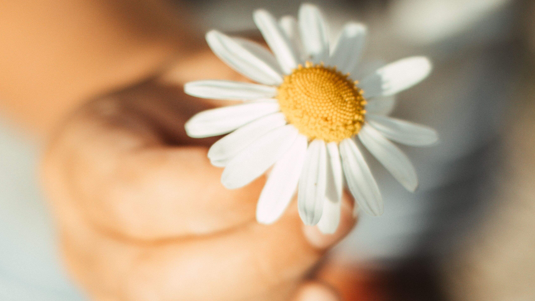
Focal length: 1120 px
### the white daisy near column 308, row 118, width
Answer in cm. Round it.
4 centimeters

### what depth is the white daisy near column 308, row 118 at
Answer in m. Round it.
Roughly 0.19 meters.

